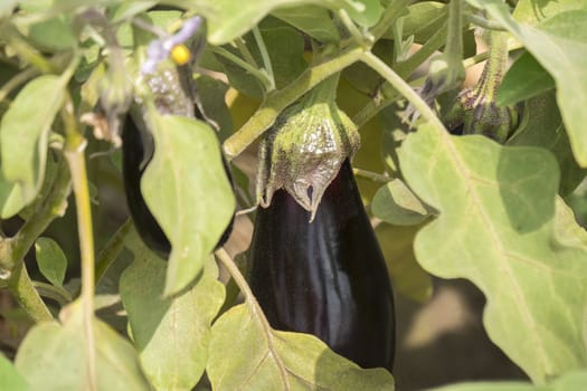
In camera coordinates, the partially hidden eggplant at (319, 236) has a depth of one hundred fifteen centimetres.
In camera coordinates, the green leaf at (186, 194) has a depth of ninety-two centimetres.
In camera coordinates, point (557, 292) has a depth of one hundred centimetres.
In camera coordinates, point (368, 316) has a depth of one hundred eighteen centimetres.
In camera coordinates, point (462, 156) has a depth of one hundred three centimetres.
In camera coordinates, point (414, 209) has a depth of one hundred nineteen centimetres.
